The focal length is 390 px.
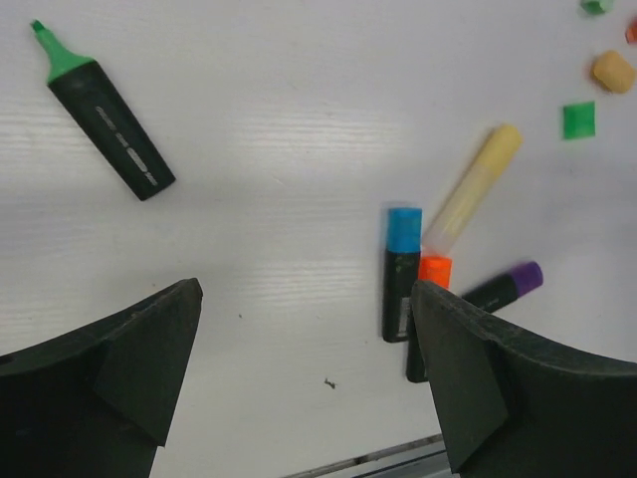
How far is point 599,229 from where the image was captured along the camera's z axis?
0.39m

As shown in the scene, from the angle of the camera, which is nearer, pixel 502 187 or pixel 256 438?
pixel 256 438

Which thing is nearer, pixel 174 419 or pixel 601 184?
pixel 174 419

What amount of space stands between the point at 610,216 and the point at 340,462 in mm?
354

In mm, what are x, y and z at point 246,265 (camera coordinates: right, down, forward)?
(-50, 14, 259)

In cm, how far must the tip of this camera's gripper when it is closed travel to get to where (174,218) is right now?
12.5

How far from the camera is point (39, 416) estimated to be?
2.60 inches

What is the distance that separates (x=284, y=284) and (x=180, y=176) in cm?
9.8

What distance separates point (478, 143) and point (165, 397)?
0.958 ft

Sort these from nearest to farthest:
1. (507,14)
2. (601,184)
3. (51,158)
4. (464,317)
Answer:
(464,317)
(51,158)
(507,14)
(601,184)

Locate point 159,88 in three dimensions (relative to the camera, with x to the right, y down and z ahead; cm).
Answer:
(-9.3, -9.0, 22.3)

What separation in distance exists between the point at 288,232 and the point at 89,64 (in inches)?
5.72

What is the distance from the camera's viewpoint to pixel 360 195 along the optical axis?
28.2 cm

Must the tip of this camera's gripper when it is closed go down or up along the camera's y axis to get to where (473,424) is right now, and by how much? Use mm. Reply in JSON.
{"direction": "down", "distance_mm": 28}

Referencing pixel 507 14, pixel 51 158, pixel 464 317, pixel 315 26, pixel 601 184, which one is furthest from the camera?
pixel 601 184

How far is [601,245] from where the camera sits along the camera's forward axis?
39.3 centimetres

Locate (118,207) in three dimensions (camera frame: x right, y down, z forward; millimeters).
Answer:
(-117, -21, 224)

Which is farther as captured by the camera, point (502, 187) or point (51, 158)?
point (502, 187)

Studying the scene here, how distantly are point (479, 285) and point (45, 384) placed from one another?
1.083ft

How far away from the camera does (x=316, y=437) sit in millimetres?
303

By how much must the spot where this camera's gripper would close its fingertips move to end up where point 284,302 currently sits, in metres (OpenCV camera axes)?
(-0.020, 0.024, 0.124)

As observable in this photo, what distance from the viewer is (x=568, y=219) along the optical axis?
0.37m

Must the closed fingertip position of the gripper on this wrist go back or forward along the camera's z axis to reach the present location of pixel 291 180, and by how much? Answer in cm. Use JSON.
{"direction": "forward", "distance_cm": 11.1}

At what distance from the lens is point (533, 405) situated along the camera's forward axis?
67mm

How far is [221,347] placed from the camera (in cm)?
26.2

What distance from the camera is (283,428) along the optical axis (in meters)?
0.29

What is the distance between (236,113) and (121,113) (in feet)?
0.21
